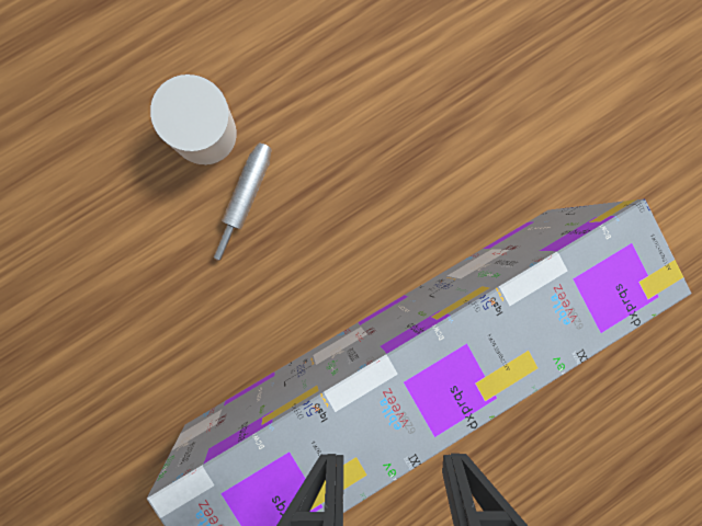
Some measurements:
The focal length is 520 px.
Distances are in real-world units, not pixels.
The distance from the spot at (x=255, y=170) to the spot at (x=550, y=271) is 138 millimetres.
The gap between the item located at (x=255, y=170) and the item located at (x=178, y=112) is 9 millimetres.
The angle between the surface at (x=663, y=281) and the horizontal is 0 deg.
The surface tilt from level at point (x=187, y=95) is 0 deg.
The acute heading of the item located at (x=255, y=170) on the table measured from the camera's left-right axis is 67 deg.
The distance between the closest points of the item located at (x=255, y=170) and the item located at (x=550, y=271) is 61 millimetres.
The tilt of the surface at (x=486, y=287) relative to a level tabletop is 89 deg.
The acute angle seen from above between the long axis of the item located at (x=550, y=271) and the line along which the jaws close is 29 deg.
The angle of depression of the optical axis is 82 deg.
